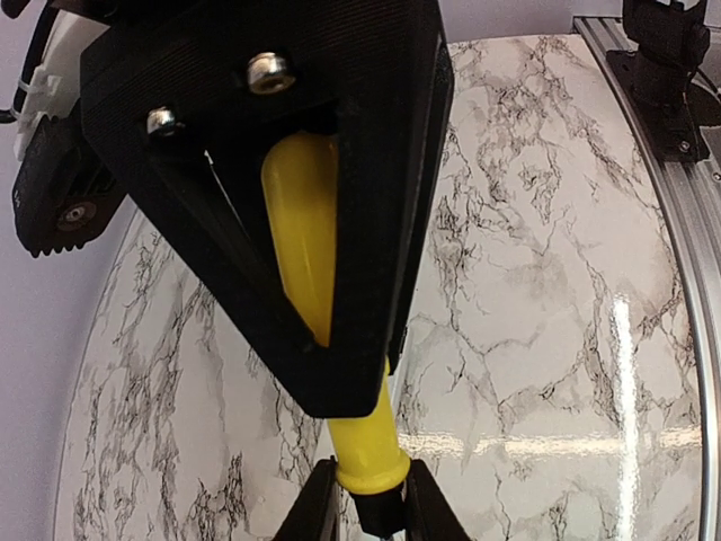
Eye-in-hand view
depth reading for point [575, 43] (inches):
16.1
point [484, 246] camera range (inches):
12.6
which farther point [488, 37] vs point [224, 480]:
point [488, 37]
